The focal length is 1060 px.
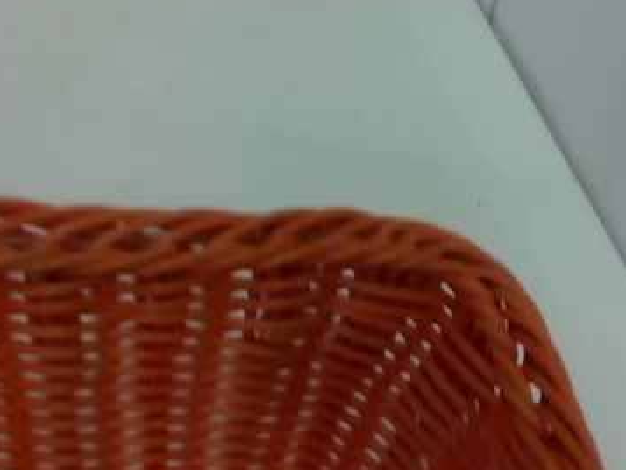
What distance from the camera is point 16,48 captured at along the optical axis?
0.461m

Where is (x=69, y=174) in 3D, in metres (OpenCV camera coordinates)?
(-0.092, -0.023, 0.407)

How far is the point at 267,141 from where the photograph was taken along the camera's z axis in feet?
1.447

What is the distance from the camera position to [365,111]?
1.538 ft

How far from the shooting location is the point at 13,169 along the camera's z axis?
1.323ft

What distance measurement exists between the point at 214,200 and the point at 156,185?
0.076 ft

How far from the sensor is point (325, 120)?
0.459m

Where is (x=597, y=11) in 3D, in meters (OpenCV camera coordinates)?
(0.119, -0.094, 0.439)

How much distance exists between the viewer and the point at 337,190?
1.392ft

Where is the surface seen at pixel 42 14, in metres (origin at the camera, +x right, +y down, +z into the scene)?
(-0.121, -0.099, 0.483)

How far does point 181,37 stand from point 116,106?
62 millimetres

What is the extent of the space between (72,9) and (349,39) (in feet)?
0.424

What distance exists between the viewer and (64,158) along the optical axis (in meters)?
0.413

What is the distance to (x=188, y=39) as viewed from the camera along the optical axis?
0.489 meters

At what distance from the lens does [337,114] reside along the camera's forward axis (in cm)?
46.3
